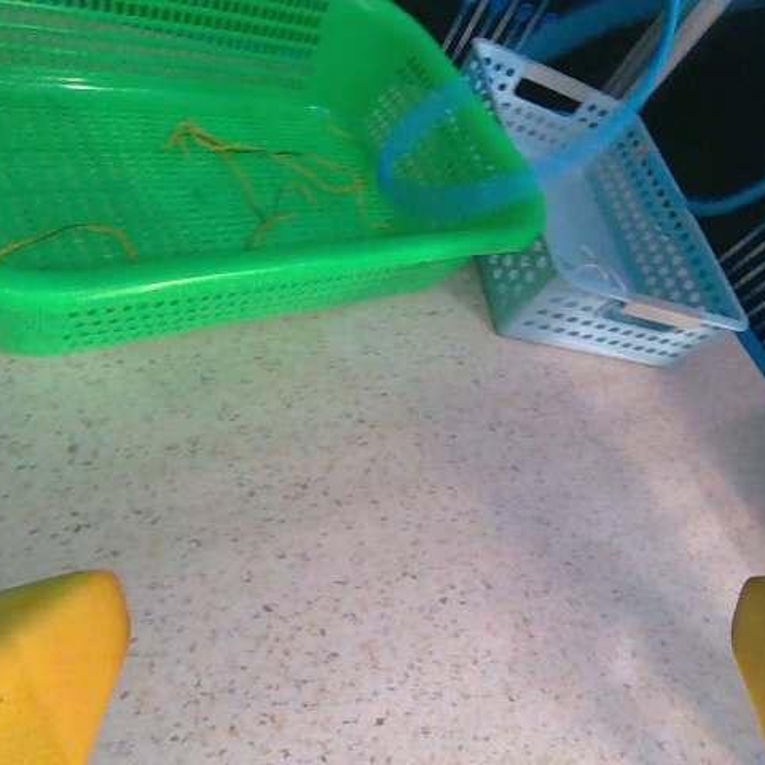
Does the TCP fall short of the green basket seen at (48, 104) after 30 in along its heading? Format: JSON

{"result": false}

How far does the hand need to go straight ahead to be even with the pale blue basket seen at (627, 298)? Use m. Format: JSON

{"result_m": 0.350}

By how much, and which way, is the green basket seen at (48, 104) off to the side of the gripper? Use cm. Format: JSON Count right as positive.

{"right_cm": -24.0}

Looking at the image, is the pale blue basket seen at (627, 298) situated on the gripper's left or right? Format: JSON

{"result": "right"}

